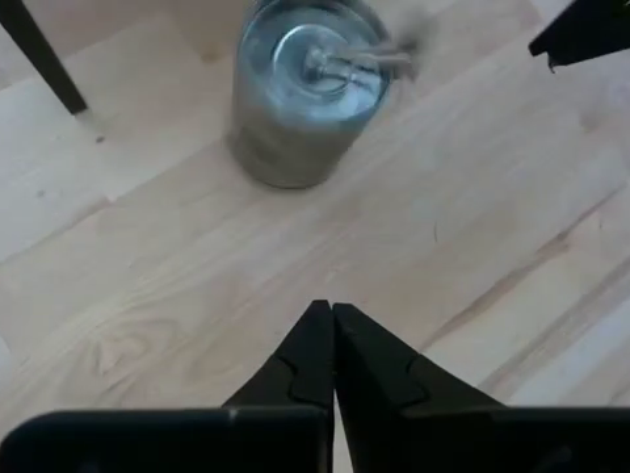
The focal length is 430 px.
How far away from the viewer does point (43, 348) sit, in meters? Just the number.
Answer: 0.238
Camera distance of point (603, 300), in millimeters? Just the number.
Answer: 330
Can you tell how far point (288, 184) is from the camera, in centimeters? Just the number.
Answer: 27.4
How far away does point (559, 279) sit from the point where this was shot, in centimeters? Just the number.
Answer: 32.3
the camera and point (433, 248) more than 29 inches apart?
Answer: No.
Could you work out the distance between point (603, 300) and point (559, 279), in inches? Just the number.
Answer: 1.6
